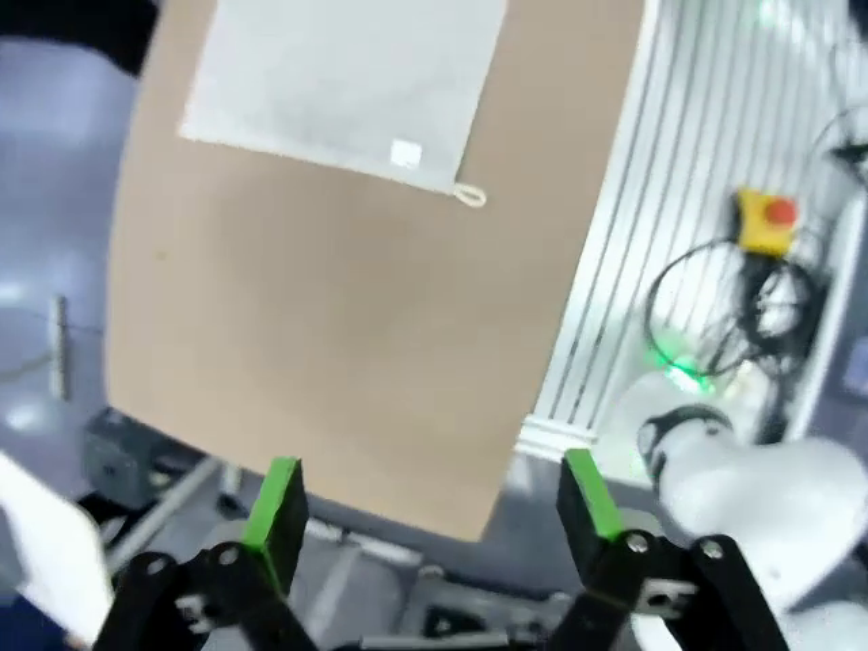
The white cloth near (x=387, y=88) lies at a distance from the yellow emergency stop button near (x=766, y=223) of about 0.493 m.
